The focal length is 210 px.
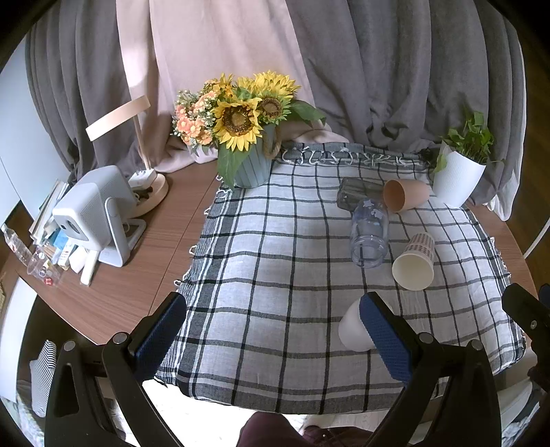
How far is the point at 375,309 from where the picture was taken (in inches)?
3.45

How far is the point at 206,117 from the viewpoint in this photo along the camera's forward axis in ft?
0.992

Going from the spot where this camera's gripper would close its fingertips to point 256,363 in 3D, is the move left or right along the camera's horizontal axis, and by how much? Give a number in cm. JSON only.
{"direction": "left", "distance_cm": 2.2}

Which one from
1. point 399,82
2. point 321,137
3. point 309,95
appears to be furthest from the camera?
point 321,137

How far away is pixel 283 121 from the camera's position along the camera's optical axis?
1.691 feet

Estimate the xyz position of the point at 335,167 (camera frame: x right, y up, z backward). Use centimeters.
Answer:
(17.2, 18.1, -54.5)

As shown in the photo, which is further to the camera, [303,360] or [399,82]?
[399,82]

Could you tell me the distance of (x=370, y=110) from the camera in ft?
1.525

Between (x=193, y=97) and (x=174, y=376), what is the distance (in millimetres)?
469

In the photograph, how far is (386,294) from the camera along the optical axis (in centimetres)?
29.6

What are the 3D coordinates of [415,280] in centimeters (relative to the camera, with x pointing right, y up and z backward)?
(23.1, -7.6, -27.9)

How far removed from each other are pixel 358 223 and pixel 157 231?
16.81 inches

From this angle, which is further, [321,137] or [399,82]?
[321,137]

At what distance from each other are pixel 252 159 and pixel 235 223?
5.72 inches

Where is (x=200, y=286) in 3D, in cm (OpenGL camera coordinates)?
(-12.4, -9.1, -33.8)

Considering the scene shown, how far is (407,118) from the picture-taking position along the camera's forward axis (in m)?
0.409

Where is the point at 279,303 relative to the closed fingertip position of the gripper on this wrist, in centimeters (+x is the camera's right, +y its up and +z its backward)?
(1.0, -7.1, -17.9)

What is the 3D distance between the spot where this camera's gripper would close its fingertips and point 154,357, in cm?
8.2

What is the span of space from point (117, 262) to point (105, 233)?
0.266ft

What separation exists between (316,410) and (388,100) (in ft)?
2.225

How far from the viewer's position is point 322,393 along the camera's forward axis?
21.2cm

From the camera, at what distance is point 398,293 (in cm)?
29.4

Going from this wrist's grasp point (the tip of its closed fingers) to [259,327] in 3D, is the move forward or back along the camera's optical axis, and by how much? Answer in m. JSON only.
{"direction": "forward", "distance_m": 0.154}

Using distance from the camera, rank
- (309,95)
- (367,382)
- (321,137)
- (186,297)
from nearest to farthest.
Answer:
(367,382) < (186,297) < (309,95) < (321,137)

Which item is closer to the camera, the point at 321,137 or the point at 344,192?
the point at 344,192

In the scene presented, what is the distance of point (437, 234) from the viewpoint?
1.193ft

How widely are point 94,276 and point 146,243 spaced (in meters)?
0.171
